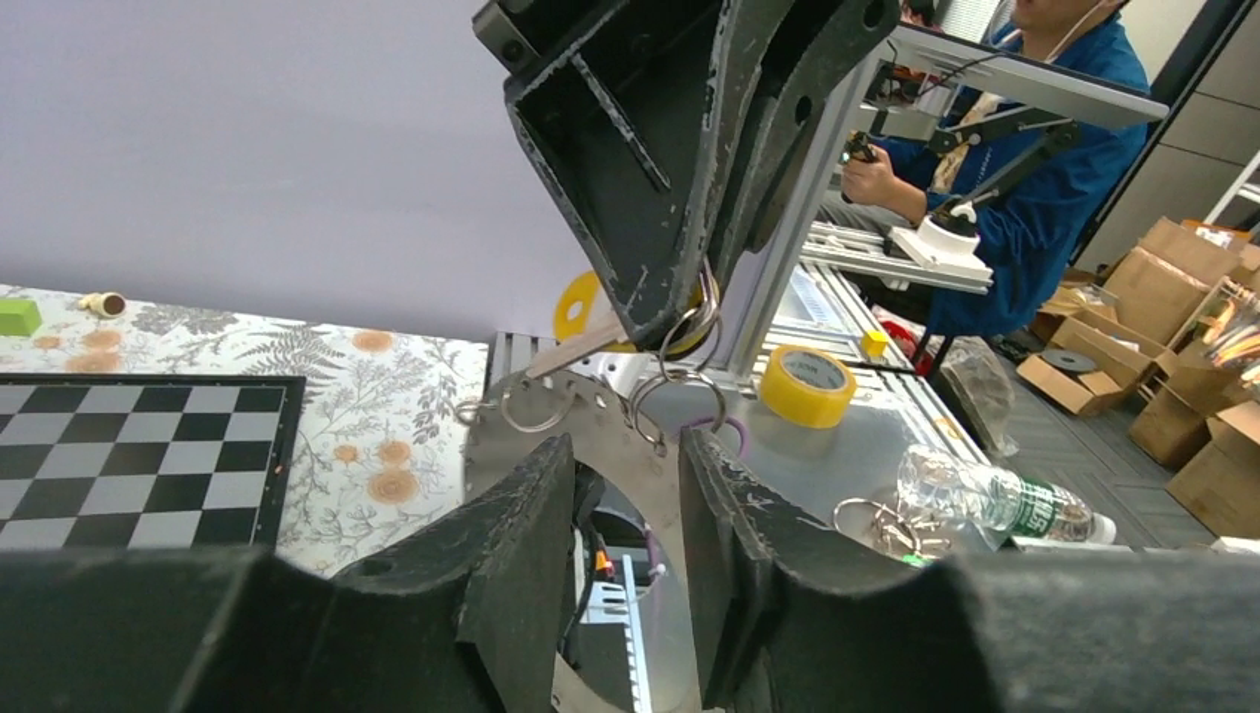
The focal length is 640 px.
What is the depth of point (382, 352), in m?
0.678
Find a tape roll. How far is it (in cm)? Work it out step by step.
Position in the image: (807, 382)
Endpoints: (766, 367), (846, 407)
Apparent span = sqrt((846 - 766)^2 + (407 - 367)^2) = 89 px
True span: about 10.1 cm
Distance from the camera = focal length * true span / apparent span = 640 * 10.1 / 89 = 72.6 cm
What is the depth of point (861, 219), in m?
1.367
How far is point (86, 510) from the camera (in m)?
0.430
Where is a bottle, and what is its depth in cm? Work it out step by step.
Position in the image: (978, 493)
Endpoints: (898, 472), (1115, 533)
Apparent span = sqrt((1115 - 898)^2 + (533 - 472)^2) = 225 px
True span: about 22.7 cm
Distance from the camera = focal length * true span / apparent span = 640 * 22.7 / 225 = 64.6 cm
